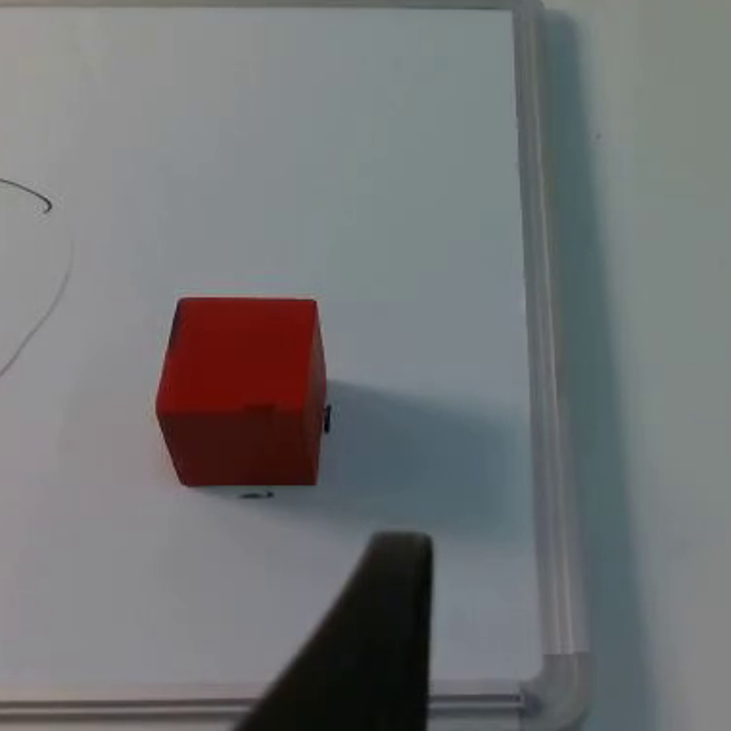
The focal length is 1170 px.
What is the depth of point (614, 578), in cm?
40.9
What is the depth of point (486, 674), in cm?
38.3
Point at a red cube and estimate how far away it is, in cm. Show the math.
Position in the image: (242, 384)
Endpoints: (240, 298), (240, 484)
Size in the image = 484 - 298 = 186 px
Real size: about 6.7 cm
Depth = focal length * real size / size in the image = 1170 * 6.7 / 186 = 42.1 cm
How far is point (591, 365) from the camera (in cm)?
47.0
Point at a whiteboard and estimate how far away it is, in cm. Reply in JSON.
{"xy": [284, 150], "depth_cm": 54.4}
